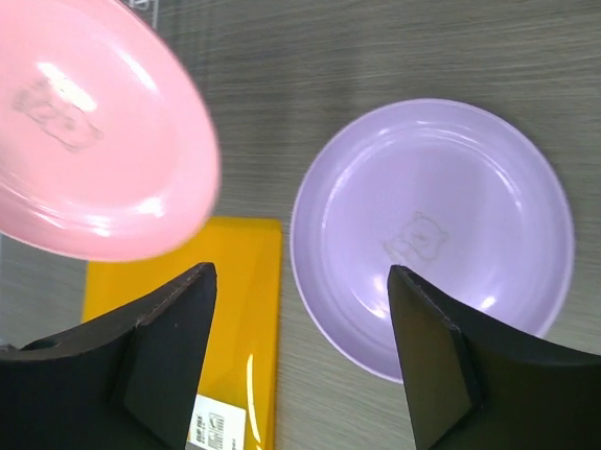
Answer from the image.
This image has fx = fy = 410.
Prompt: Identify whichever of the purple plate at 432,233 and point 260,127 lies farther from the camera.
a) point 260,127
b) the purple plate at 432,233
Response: a

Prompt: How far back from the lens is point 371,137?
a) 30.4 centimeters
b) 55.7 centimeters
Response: a

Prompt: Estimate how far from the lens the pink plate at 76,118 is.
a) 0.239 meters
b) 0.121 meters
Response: a

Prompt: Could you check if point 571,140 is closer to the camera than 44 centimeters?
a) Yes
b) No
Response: a

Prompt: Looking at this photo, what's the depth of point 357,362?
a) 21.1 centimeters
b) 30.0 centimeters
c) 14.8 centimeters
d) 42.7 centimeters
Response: b

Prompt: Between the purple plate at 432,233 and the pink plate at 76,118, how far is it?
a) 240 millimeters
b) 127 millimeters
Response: a

